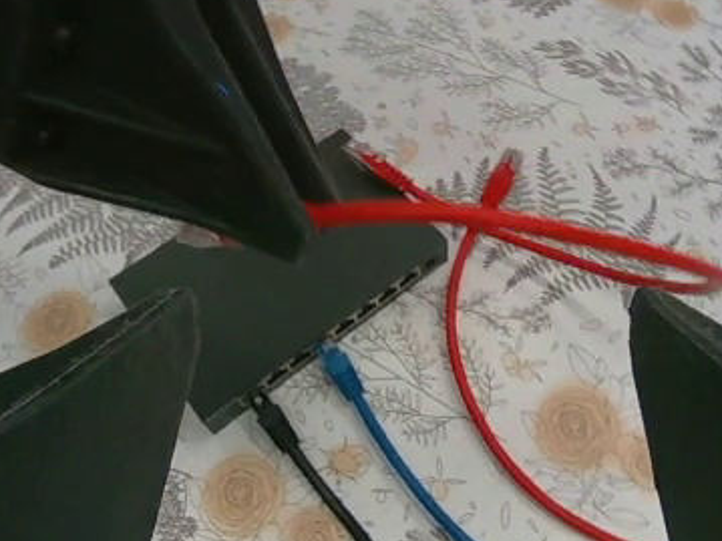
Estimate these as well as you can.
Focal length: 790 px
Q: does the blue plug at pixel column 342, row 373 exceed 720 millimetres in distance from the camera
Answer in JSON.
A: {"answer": false}
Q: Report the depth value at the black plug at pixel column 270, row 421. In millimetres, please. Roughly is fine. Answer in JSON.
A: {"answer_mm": 407}
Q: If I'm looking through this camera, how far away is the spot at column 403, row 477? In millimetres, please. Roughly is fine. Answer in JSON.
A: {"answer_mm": 397}
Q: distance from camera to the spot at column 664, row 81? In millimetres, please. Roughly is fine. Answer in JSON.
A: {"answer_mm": 496}
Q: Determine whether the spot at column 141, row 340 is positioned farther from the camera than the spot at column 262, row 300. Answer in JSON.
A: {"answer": false}
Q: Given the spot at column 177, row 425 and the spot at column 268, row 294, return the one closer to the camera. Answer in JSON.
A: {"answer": "spot at column 177, row 425"}
